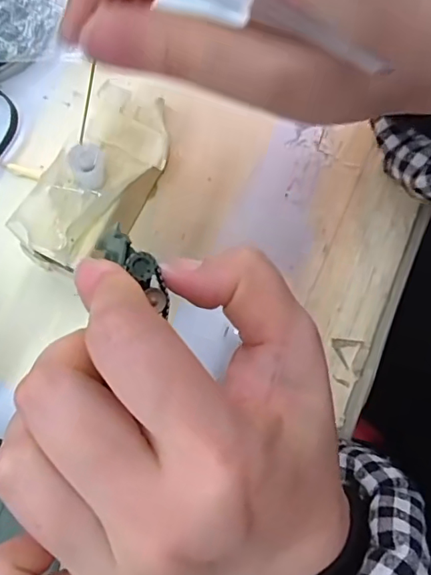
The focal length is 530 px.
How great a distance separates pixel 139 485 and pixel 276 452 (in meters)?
0.035

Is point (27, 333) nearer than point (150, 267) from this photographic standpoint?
No

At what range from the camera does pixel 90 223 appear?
215 millimetres

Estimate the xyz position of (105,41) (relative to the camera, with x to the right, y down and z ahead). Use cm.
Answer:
(-3.2, -7.1, 15.2)

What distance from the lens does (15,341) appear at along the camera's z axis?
24.0 cm

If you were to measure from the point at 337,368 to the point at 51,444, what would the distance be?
14.5cm

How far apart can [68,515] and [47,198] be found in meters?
0.137

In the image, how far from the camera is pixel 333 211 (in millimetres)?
255

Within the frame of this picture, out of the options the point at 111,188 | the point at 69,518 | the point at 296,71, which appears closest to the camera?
the point at 69,518

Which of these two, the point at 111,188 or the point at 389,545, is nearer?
the point at 389,545

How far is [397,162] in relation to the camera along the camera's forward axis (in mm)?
233

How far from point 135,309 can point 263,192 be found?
0.149m

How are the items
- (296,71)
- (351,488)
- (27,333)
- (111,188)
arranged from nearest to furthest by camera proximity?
1. (296,71)
2. (351,488)
3. (111,188)
4. (27,333)

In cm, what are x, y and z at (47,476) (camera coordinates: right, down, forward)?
(-4.0, 4.5, 12.4)

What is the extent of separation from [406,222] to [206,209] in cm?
9.5

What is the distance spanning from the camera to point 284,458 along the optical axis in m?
0.133

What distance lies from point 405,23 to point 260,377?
116mm

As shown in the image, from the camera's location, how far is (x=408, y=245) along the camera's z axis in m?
0.248

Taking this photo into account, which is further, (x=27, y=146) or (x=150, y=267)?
(x=27, y=146)

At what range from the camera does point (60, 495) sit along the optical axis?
12.3cm

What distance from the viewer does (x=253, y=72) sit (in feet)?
0.516

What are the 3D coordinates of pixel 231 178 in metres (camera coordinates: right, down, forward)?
(0.008, -0.054, 0.259)

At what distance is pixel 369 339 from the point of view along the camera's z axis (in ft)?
0.780
